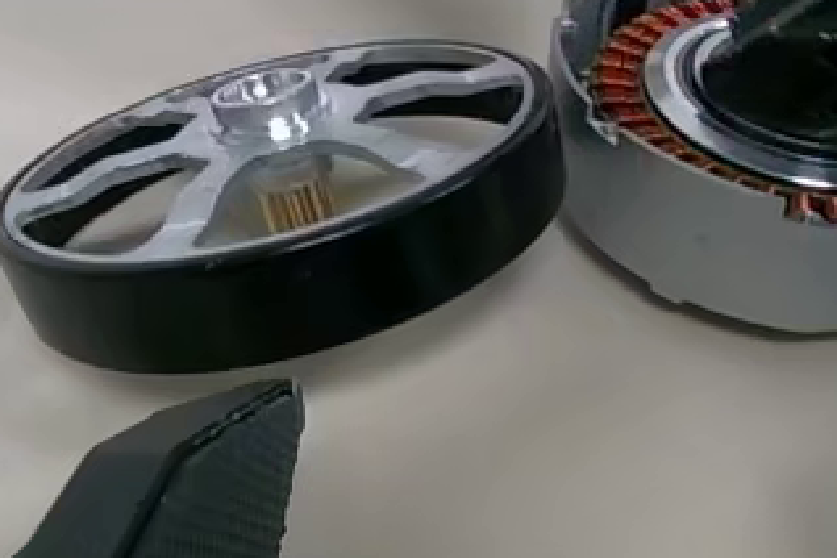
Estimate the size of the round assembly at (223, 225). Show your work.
True size ≈ 7.4 cm
Endpoints: (14, 285), (553, 131)
Apparent size = √((553 − 14)² + (285 − 131)²) = 561 px
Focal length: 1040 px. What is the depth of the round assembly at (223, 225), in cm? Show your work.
Depth = focal length × true size / apparent size = 1040 × 7.4 / 561 = 13.7 cm
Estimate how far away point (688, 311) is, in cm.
17.2
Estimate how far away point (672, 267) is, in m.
0.163
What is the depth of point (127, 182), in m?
0.153
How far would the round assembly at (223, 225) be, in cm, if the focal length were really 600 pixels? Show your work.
Depth = focal length × true size / apparent size = 600 × 7.4 / 561 = 7.9 cm
